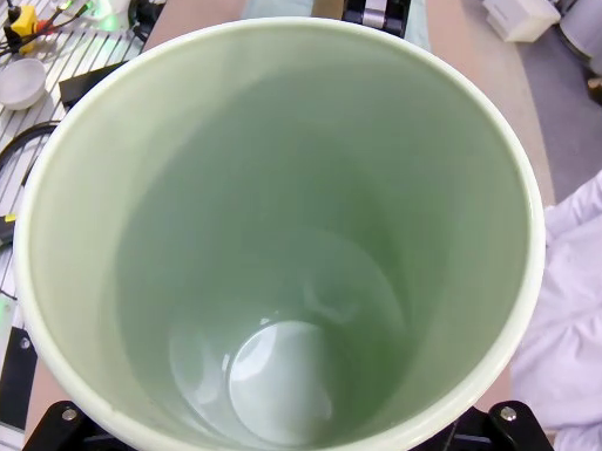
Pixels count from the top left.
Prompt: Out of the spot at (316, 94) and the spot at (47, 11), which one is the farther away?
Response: spot at (47, 11)

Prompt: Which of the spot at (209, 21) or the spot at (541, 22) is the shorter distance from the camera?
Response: spot at (209, 21)

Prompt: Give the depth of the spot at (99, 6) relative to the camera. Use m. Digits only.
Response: 0.756

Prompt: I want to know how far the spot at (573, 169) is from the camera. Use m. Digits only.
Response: 1.919

